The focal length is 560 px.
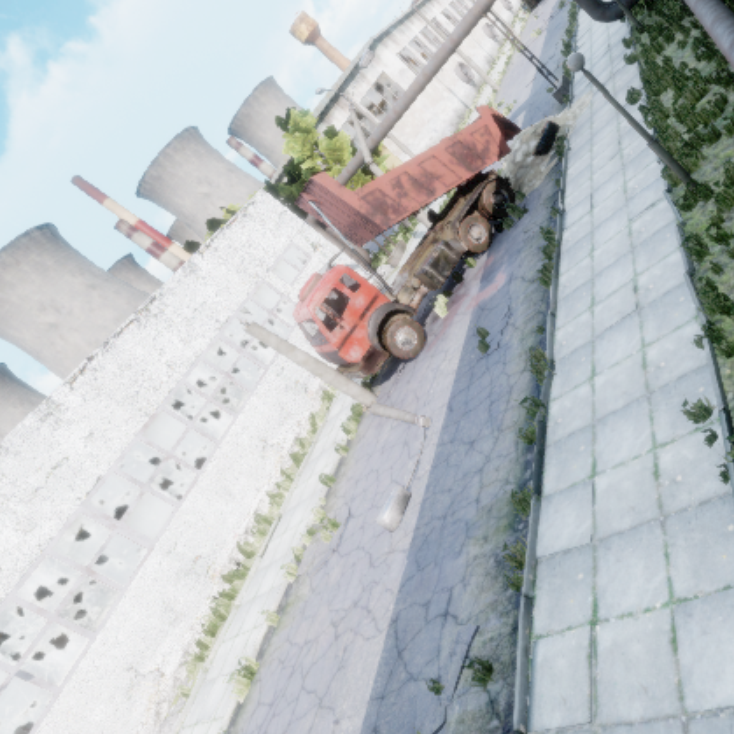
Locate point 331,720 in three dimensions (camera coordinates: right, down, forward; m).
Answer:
(-0.48, 5.68, 9.87)

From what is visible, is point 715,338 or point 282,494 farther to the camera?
point 282,494

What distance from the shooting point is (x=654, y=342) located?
26.8 feet

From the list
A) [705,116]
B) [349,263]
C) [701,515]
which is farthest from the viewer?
[349,263]

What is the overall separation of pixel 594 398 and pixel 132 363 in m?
17.2

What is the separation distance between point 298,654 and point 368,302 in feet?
30.2

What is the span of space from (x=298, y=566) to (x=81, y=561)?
24.1 m

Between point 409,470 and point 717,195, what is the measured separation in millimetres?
8465

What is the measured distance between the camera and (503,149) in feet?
59.4

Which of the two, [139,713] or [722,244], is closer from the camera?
[722,244]

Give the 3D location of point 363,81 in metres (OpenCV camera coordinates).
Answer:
(-0.19, -24.14, 45.50)

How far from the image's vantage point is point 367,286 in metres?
17.0

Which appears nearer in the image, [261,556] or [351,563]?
[351,563]

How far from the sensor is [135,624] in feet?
58.0

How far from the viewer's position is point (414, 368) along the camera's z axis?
1724cm

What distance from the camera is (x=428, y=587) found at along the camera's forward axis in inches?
381

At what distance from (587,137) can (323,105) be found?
36.1 m

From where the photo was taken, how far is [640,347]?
8.40m

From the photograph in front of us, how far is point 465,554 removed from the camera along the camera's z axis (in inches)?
367

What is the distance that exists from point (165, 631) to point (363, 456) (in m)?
7.78

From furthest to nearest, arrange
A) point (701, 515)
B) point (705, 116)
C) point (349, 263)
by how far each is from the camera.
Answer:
point (349, 263)
point (705, 116)
point (701, 515)

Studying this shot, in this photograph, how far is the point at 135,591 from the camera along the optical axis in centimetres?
1806

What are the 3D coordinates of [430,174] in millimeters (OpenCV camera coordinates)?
(2075, -6250, 17427)
